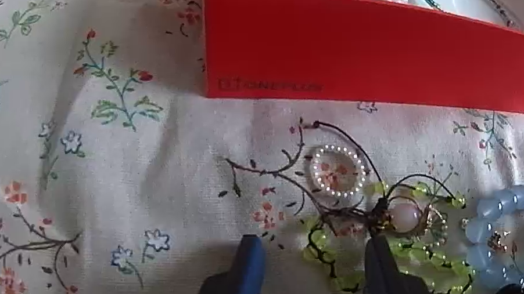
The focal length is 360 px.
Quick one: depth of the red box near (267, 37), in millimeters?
Roughly 113 mm from the viewpoint.

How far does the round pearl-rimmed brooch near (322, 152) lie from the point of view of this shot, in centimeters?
About 13.7 cm from the camera.

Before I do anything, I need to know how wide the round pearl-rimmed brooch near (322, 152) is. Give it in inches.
0.9 in wide.

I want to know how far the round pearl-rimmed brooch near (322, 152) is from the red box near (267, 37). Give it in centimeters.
Looks like 4.8 cm.

